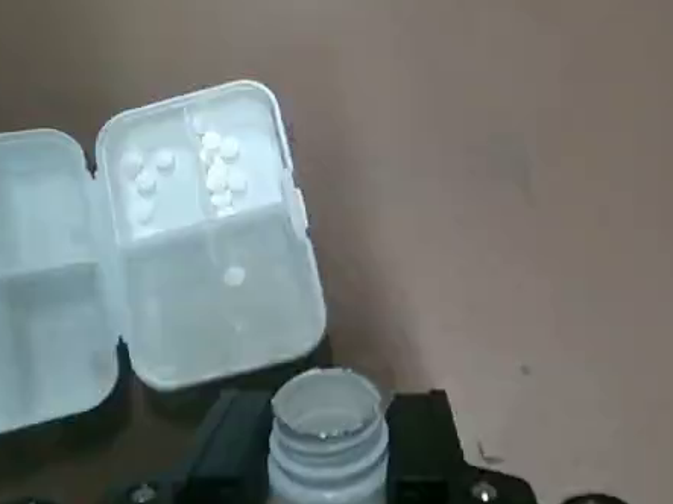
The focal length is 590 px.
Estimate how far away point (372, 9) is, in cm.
26.4
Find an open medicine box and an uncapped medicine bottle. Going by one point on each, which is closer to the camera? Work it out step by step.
Open medicine box: at (207, 322), depth ≈ 21.6 cm
Uncapped medicine bottle: at (327, 431), depth ≈ 12.0 cm
Compare the depths: 12.0 < 21.6
Closer: uncapped medicine bottle
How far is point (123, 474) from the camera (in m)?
0.22
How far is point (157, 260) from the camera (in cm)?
22.1
